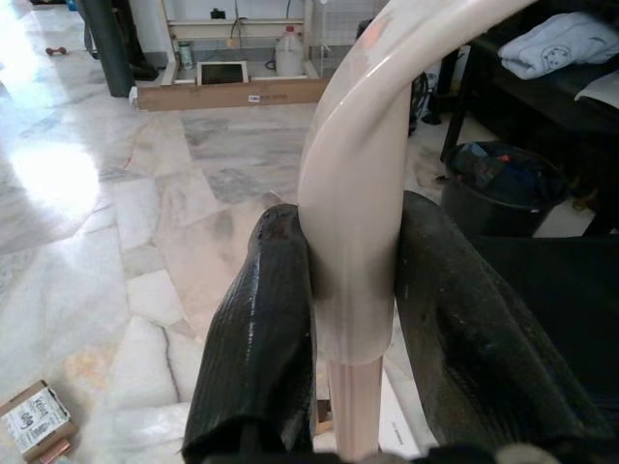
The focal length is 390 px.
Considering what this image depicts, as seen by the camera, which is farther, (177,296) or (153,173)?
(153,173)

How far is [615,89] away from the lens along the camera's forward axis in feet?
2.581

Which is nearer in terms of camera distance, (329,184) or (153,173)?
(329,184)

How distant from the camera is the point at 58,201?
1.229 meters

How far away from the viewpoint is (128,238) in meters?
1.107

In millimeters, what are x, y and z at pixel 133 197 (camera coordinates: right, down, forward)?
(-555, -84, 1248)

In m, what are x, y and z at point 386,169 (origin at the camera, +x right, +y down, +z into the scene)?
(0.014, -0.010, 0.070)

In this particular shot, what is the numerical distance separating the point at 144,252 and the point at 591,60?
121.9cm

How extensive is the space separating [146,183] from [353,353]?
1.337m

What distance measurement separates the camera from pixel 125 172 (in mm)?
1357

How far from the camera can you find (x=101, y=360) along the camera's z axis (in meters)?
0.826

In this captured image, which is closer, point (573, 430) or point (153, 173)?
point (573, 430)

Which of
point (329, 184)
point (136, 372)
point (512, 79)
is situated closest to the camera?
point (329, 184)

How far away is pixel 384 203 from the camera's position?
0.074 meters

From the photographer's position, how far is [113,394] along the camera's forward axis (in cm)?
77.0

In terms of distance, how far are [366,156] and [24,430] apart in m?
0.878

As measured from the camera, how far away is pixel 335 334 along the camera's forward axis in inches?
3.92

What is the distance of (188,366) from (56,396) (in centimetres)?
23.7

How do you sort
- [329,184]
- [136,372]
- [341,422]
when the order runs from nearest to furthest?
[329,184]
[341,422]
[136,372]

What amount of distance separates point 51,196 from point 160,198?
0.345 m

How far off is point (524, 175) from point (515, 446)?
0.979m

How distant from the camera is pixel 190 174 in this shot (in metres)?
1.355

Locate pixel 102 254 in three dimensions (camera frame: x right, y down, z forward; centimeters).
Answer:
(-55.6, 8.3, 105.6)
